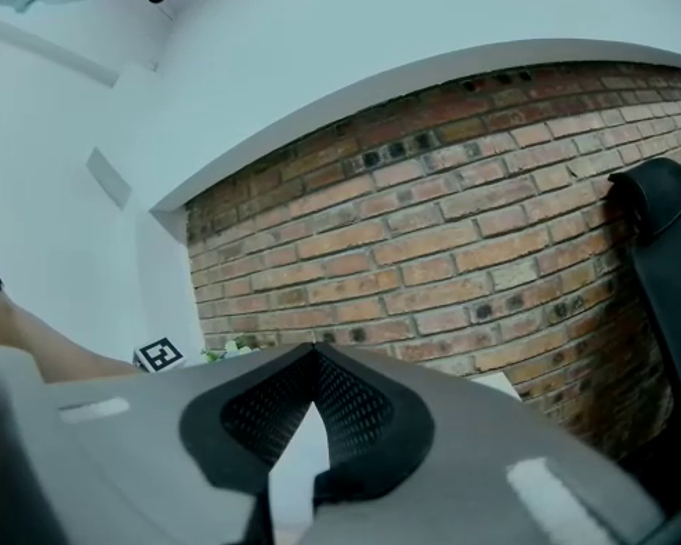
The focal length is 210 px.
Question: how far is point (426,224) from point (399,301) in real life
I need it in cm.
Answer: 18.5

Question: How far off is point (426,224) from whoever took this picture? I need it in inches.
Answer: 17.8

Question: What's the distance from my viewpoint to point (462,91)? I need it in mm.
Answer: 384

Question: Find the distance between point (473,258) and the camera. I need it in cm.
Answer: 42.8

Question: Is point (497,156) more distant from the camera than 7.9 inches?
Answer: yes

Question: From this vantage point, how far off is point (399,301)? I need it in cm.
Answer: 48.1

